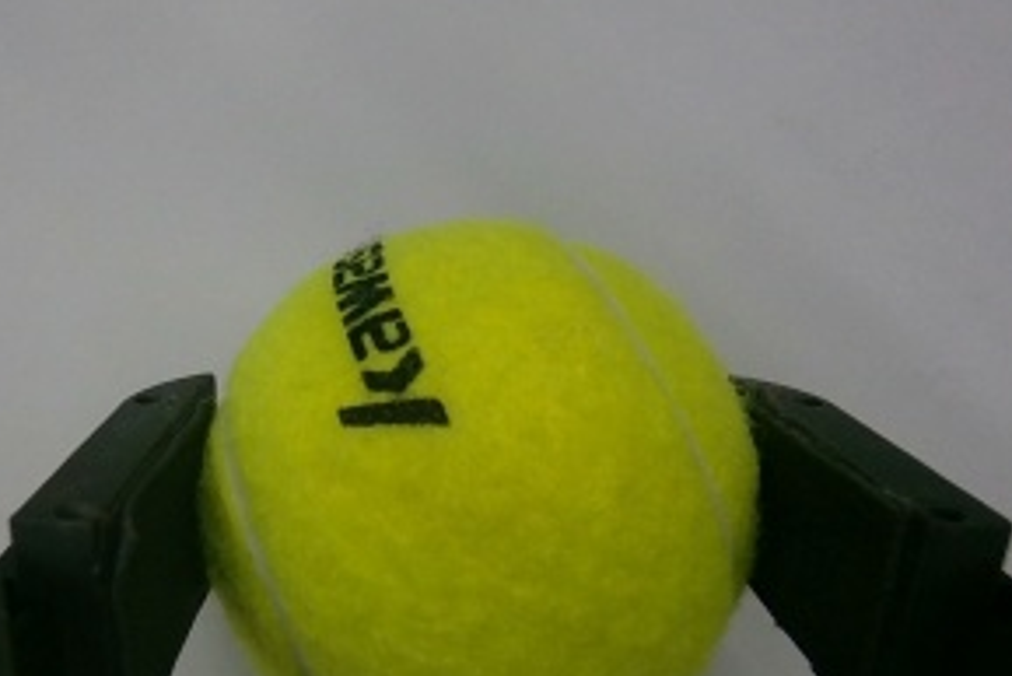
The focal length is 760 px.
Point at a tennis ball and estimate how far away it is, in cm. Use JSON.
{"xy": [481, 478], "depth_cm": 6.6}
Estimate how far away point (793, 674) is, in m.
0.119
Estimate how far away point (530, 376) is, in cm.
6.8
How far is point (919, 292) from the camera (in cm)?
14.1
